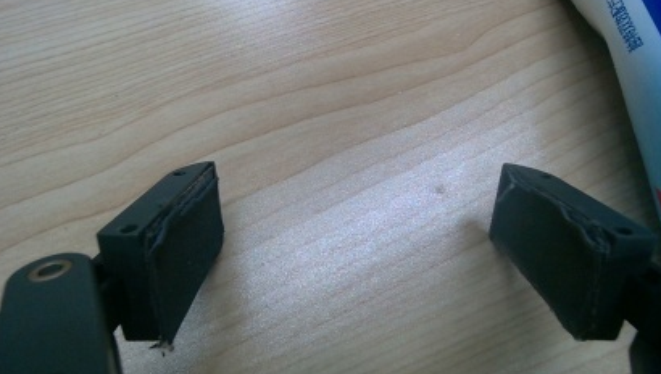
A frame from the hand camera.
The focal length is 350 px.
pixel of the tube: (647, 74)
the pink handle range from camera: Not found.
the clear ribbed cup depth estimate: Not in view.
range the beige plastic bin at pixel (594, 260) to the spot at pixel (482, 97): Not in view.
